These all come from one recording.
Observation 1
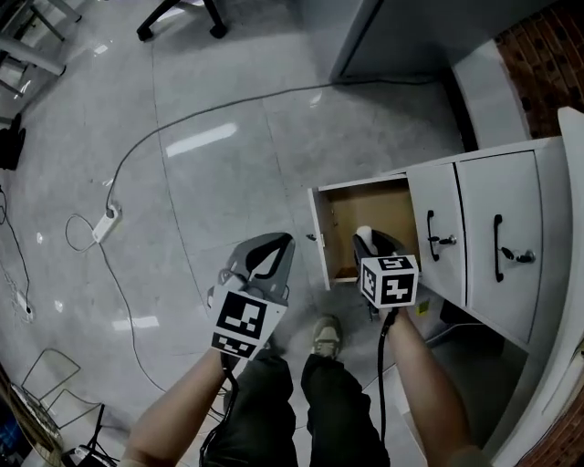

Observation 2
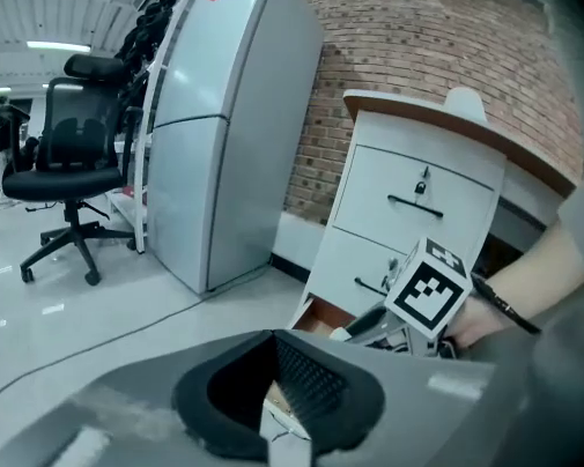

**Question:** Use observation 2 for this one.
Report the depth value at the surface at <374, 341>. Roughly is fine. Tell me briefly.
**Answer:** The surface at <374, 341> sits about 19 centimetres away.

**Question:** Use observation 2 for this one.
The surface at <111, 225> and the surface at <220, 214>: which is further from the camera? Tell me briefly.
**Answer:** The surface at <111, 225> is farther.

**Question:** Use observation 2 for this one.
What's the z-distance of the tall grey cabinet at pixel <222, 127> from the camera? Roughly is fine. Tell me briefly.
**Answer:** Around 46 centimetres.

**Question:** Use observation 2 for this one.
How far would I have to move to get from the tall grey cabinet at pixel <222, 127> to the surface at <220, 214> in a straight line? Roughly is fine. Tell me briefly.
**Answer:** About 29 centimetres apart.

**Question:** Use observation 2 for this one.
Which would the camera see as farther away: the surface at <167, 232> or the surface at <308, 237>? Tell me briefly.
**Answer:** Probably the surface at <308, 237>.

